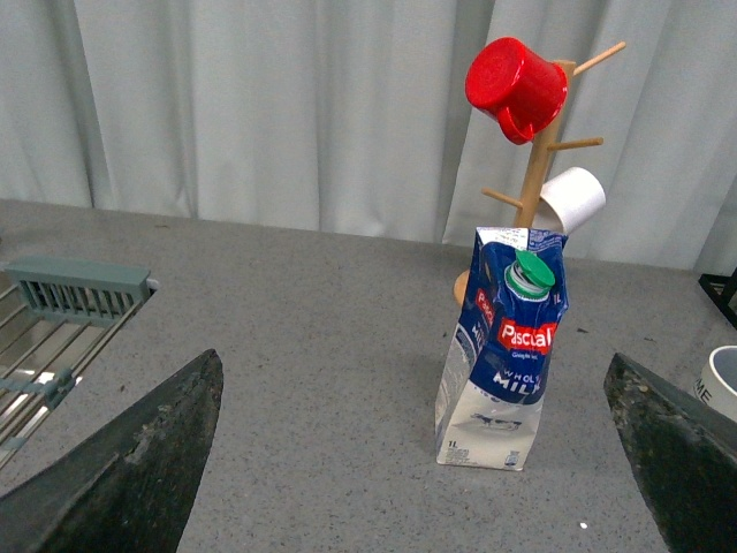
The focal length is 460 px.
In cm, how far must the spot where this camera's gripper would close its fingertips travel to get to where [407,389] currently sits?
37.8

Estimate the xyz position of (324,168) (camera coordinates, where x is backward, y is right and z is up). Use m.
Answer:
(-0.697, -0.066, 0.174)

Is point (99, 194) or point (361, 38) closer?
point (361, 38)

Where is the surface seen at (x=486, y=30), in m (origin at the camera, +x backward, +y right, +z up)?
(-0.582, 0.151, 0.323)

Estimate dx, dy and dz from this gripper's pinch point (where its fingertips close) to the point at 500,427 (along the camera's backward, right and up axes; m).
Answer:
(-0.254, 0.092, -0.093)

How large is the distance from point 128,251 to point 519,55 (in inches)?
22.23

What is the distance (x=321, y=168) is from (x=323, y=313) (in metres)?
0.25

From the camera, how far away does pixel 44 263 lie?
23.99 inches

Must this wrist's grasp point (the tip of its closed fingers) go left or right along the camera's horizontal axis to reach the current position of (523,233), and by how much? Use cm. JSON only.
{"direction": "right", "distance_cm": 10.1}

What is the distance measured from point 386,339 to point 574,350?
0.22 m

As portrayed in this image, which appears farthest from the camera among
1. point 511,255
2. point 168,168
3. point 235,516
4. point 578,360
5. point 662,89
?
point 168,168

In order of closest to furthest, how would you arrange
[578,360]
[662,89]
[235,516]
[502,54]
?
[235,516] < [502,54] < [578,360] < [662,89]

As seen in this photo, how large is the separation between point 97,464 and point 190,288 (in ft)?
1.84

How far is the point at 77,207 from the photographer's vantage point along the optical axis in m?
0.76

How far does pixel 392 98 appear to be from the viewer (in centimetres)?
61.6

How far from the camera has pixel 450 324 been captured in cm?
56.1

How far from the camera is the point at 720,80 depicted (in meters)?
0.56

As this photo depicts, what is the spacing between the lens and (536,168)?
497 millimetres

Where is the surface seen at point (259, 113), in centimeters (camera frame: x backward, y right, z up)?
(-64.8, -15.3, 24.1)

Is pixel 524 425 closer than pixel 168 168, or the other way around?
pixel 524 425

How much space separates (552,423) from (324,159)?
473 mm

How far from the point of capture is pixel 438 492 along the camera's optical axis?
1.235 feet

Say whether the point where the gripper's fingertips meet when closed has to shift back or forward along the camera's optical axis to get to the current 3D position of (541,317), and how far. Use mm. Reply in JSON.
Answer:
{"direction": "forward", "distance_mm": 197}

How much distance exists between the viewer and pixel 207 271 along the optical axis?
2.055 ft

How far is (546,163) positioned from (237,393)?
0.40 m

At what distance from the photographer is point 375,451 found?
0.41 meters

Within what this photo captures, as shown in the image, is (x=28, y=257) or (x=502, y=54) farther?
(x=28, y=257)
